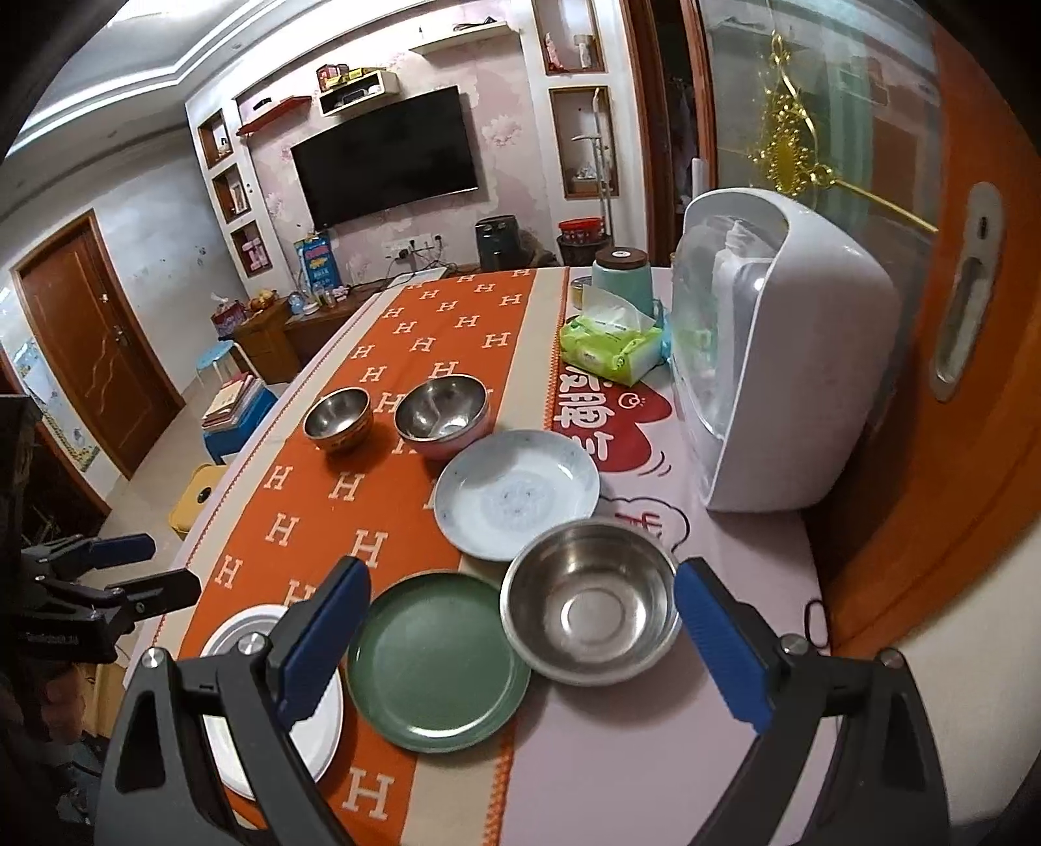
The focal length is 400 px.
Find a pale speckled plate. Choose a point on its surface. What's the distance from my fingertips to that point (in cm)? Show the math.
Where the fingertips would meet: pixel (526, 558), depth ≈ 12.9 cm
Pale speckled plate: pixel (518, 483), depth ≈ 45.1 cm
Forward = object depth - fingertip depth = 45.1 - 12.9 = 32.2 cm
Right of the fingertips ≈ -0.6 cm
Down from the fingertips ≈ 0.3 cm
Straight-line distance = √(forward² + right² + down²) = √(32.2² + (-0.6)² + 0.3²) = 32.2 cm
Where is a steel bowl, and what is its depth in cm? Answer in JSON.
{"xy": [442, 415], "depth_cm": 50.9}
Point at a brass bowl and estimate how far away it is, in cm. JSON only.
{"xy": [334, 412], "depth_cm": 55.4}
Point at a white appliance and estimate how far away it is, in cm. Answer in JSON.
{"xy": [782, 321], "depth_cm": 21.2}
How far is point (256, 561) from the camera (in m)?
0.423
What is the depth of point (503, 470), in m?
0.466
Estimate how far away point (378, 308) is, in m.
0.929
